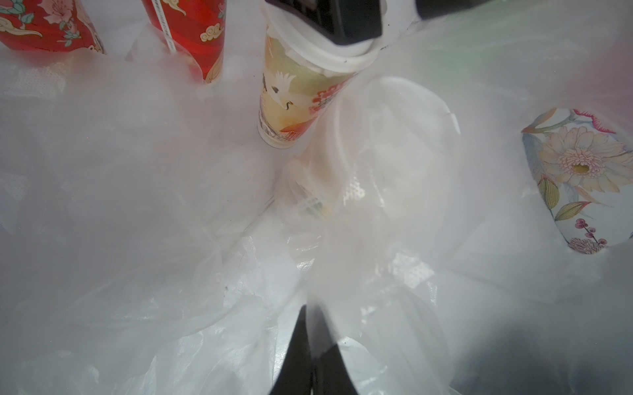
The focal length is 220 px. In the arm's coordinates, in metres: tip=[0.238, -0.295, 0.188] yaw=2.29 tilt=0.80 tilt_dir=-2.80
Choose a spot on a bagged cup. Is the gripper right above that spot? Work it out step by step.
Bagged cup: pixel (311, 67)
Where the gripper would land: (259, 279)
Error right in the picture ≈ 0.001 m
Error up in the picture ≈ 0.128 m
Picture right, in the arm's axes = (cos(yaw), sin(yaw)) = (cos(2.29), sin(2.29)) = (-0.659, 0.752)
Picture up, in the arm's axes = (-sin(yaw), cos(yaw)) = (-0.752, -0.659)
Move = error right × picture right + error up × picture up = 0.001 × (-0.659, 0.752) + 0.128 × (-0.752, -0.659) = (-0.097, -0.084) m
New position = tip + move = (0.238, -0.295) + (-0.097, -0.084) = (0.141, -0.379) m
Length of the move = √((-0.097)² + (-0.084)²) = 0.128 m
Lined up (within 0.02 m)? 0.128 ≥ 0.02, so no
